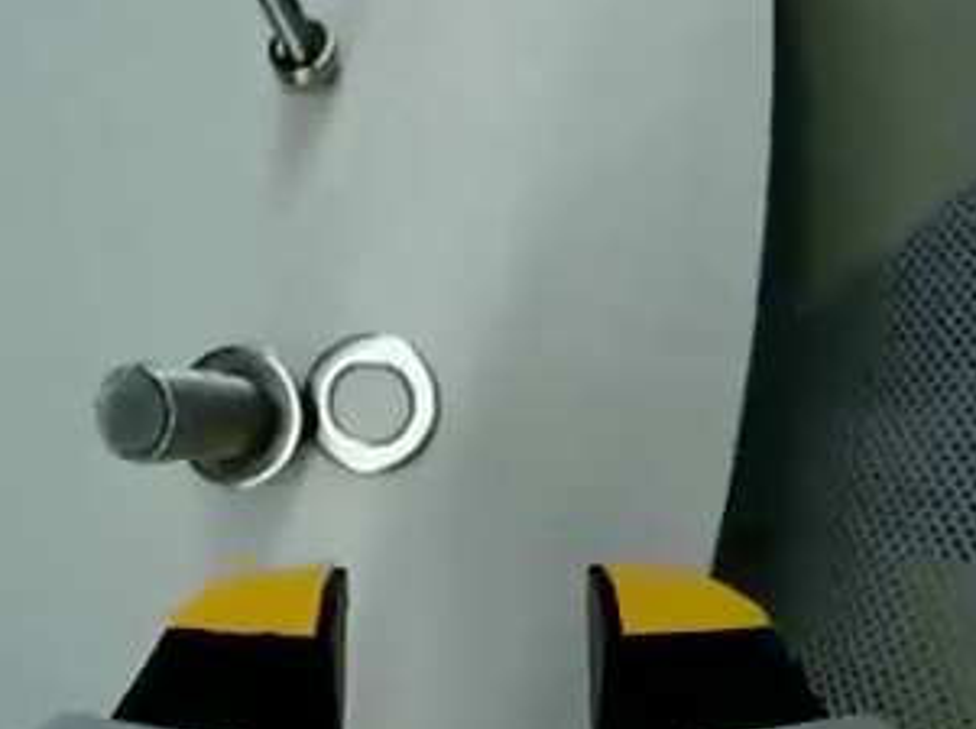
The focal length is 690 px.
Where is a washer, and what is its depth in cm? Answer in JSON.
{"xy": [387, 351], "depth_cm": 18.7}
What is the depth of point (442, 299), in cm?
19.1
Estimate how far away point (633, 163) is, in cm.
19.6
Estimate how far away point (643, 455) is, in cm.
17.9
